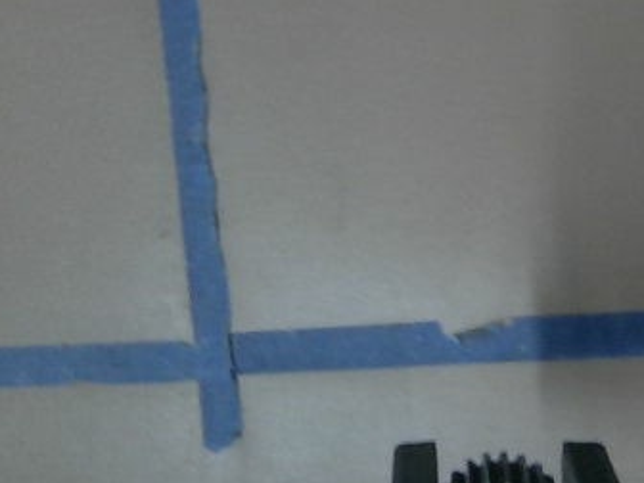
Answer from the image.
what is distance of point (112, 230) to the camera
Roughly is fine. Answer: Close to 9 inches.
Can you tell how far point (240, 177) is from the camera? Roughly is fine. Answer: 8 inches, roughly.
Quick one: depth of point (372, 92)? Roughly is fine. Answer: 8 inches.
